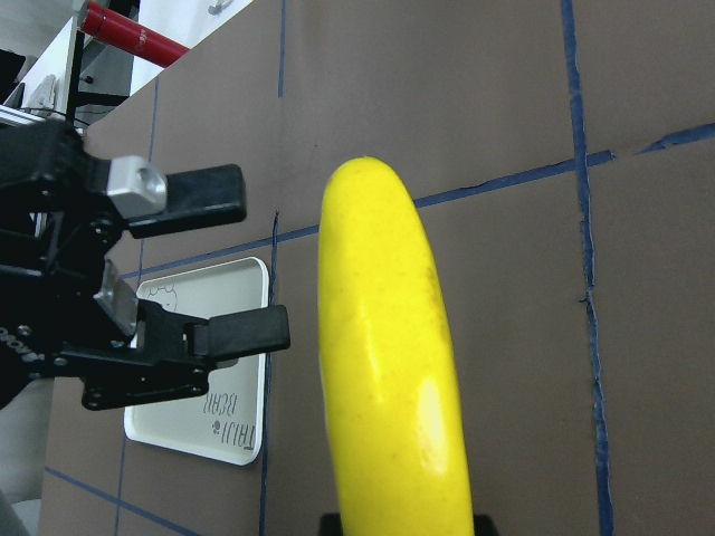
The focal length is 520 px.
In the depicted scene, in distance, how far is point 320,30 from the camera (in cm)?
68.6

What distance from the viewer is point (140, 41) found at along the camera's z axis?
1.09 metres

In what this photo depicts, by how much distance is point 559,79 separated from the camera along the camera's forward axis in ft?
1.46

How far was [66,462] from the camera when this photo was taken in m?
1.07

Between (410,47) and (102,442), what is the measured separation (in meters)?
0.88

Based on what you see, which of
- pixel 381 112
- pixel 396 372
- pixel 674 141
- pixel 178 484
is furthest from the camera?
pixel 178 484

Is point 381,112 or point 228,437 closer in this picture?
point 381,112

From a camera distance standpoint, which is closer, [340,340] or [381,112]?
[340,340]

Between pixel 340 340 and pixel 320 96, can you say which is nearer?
pixel 340 340

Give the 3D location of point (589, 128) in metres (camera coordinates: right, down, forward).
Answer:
(0.187, -0.112, 0.420)

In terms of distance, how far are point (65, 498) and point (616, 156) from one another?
1164 mm

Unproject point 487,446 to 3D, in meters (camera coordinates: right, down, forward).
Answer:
(0.109, 0.153, 0.439)

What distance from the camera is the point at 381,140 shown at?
0.58m

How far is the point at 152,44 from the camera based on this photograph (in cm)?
111.3

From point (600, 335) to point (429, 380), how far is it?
301mm

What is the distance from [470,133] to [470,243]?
4.29 inches

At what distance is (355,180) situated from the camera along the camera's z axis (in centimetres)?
17.6

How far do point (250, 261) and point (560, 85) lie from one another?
44.0 centimetres

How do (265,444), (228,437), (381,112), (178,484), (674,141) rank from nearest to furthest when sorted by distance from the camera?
(674,141) < (381,112) < (265,444) < (228,437) < (178,484)

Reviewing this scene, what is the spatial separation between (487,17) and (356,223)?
1.411 ft

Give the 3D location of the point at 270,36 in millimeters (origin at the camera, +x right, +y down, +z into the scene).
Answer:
(-131, -342, 767)

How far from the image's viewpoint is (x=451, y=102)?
0.52 meters

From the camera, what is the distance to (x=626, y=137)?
399mm
